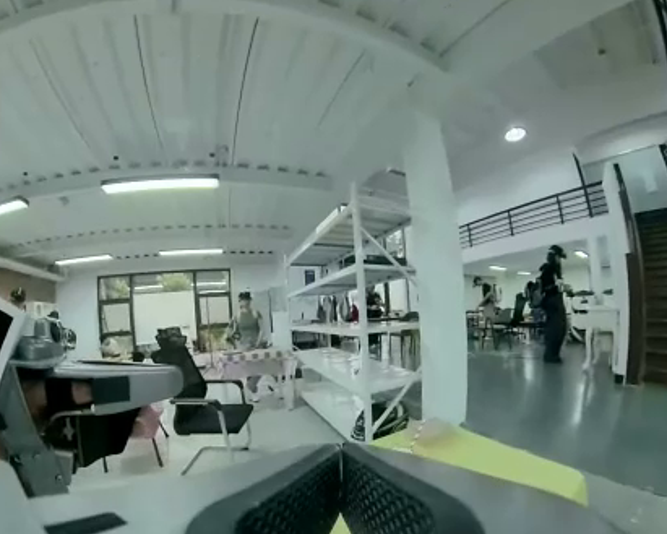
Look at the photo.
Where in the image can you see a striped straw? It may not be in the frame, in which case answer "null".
null
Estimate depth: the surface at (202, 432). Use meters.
1.28
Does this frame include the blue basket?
No.
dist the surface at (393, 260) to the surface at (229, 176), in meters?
2.15
